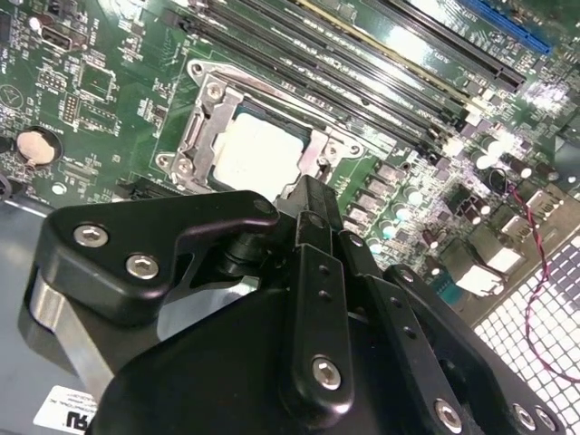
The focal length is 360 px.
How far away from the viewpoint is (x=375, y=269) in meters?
0.112

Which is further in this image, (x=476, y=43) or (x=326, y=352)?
(x=476, y=43)

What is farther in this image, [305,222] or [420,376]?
[305,222]

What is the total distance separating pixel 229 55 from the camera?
0.180 m

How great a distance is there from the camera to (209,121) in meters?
0.191

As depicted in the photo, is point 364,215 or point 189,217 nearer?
point 189,217

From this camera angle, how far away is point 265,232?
106 mm

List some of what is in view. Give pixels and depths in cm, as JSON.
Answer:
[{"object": "cpu", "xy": [256, 157], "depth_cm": 19.9}]

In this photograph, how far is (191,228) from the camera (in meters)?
0.086

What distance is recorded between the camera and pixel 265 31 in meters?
0.173

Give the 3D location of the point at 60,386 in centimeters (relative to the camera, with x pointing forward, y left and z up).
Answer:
(15.3, 9.9, -7.4)

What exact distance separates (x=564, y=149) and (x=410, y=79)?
0.101 metres

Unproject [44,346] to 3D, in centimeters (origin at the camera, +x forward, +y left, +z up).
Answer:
(7.6, 5.2, -2.8)

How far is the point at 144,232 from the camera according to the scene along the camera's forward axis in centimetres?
7.8

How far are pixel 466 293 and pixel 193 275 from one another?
0.206 metres

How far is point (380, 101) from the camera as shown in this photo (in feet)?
0.622

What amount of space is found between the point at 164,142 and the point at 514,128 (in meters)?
0.197

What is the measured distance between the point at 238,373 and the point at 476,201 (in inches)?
7.74
